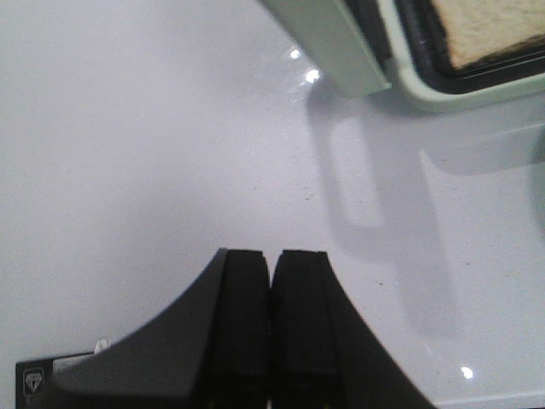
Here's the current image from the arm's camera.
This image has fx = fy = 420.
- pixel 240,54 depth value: 39.9 cm.
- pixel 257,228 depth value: 35.4 cm.
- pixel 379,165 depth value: 33.6 cm.
